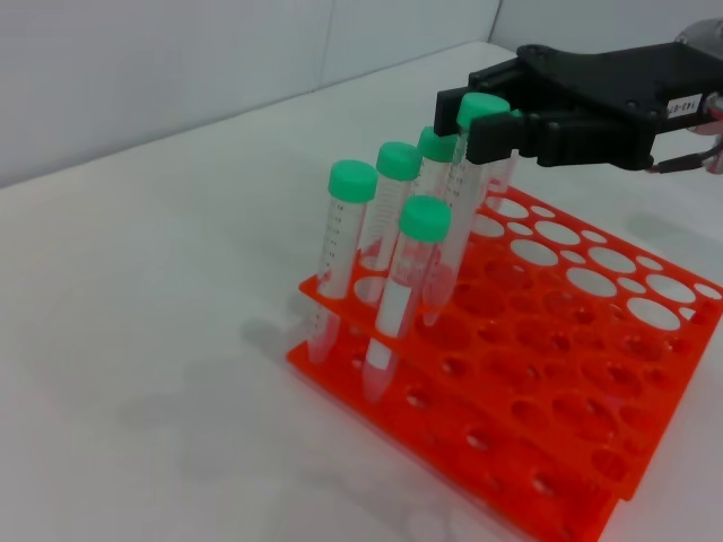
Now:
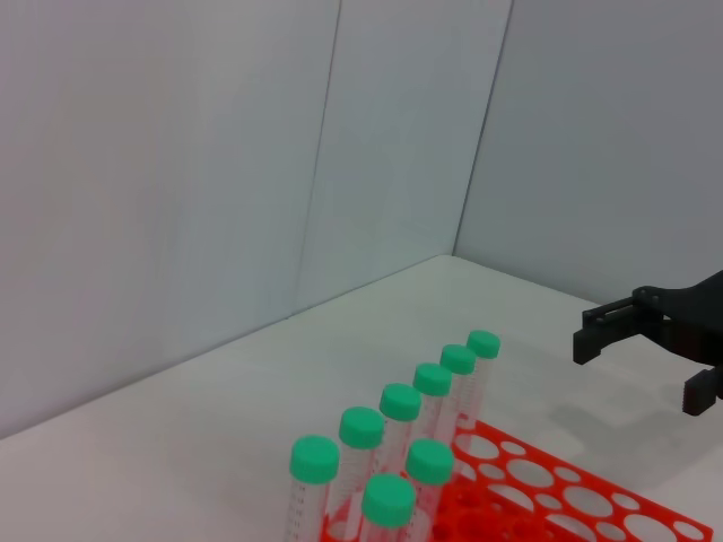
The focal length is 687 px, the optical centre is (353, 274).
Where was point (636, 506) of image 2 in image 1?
[659, 267]
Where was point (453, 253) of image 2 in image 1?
[489, 40]
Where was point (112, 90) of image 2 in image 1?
out of view
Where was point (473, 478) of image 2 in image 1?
[501, 233]
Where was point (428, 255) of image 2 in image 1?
[463, 40]
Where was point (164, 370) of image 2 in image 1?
[190, 130]
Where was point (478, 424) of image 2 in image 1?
[509, 189]
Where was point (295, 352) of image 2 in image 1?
[322, 124]
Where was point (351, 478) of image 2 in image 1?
[386, 211]
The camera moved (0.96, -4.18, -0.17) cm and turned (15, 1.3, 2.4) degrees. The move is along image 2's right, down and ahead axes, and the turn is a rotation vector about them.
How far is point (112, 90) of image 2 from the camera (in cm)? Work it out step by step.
In image 1: out of view, so can't triangulate
Depth ~ 44.2 cm
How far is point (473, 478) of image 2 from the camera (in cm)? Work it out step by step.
In image 1: (501, 233)
Lens distortion: small
Corrected for the turn = (501, 233) rotated by (-15, -1.3, -2.4) degrees = (489, 409)
Parallax in y = 409 - 478 = -69 px
Pixels from centre = 409 - 274 = 135 px
Depth = (focal length * move down - pixels from centre * move ahead) / parallax = (687 * (-4.18) - 135 * (-0.17)) / (-69) = (-2871.66 - (-22.95)) / (-69) = -2848.71 / (-69) = 41.3 cm
